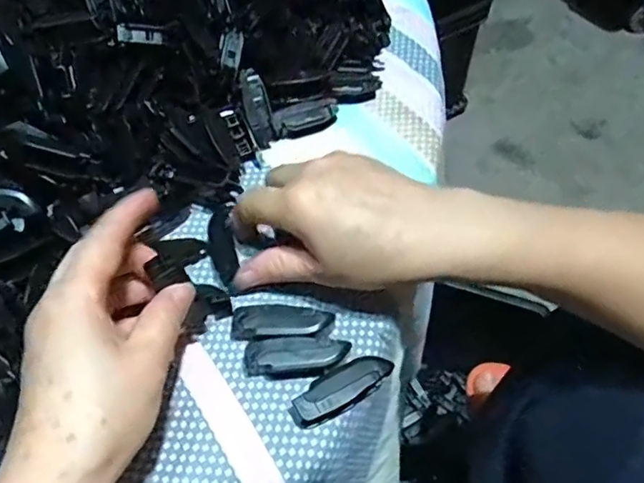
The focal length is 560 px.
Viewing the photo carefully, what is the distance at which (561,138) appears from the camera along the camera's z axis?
1.525m

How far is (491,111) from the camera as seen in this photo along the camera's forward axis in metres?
1.566

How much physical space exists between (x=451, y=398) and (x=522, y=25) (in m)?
1.221

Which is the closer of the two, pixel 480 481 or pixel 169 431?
pixel 169 431

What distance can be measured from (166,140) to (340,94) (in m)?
0.130

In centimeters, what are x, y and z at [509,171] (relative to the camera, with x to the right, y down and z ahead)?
(48.3, -18.3, 147.9)

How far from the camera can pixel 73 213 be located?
314mm

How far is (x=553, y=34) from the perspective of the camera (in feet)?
5.741

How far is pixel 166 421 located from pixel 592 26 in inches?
74.70

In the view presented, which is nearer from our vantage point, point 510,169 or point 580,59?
point 510,169

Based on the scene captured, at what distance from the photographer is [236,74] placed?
1.219 feet

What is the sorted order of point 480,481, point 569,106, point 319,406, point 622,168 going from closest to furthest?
point 319,406 < point 480,481 < point 622,168 < point 569,106

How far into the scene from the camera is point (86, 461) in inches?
7.73

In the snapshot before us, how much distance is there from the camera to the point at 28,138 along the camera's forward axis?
0.305m

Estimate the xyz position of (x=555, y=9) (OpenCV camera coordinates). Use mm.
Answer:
(735, -732, 1810)

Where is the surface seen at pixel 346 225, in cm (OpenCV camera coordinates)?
(1.2, -0.8, 27.3)

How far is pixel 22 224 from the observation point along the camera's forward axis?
0.293m

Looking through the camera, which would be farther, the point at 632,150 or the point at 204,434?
the point at 632,150

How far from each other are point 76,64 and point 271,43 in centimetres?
12.8

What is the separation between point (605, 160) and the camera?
146.1cm

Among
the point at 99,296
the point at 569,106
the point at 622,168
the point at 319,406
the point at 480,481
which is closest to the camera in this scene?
the point at 99,296

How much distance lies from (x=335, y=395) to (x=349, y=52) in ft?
0.812

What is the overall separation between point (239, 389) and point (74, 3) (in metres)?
0.264
